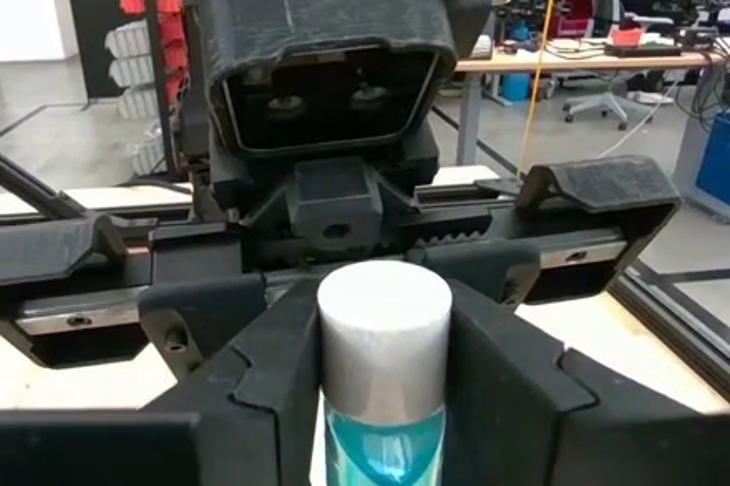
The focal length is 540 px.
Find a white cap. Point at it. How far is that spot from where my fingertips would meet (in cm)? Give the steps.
Where the fingertips would meet: at (376, 299), depth ≈ 10.9 cm
White cap: at (382, 296), depth ≈ 9.0 cm
Ahead = object depth - fingertip depth = 9.0 - 10.9 = -1.9 cm
Right of the fingertips ≈ -0.1 cm
Down from the fingertips ≈ -0.4 cm
Total distance = sqrt(ahead^2 + right^2 + down^2) = sqrt((-1.9)^2 + (-0.1)^2 + (-0.4)^2) = 1.9 cm
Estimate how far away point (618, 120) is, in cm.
381.5
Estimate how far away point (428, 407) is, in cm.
8.9
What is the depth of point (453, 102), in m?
4.299
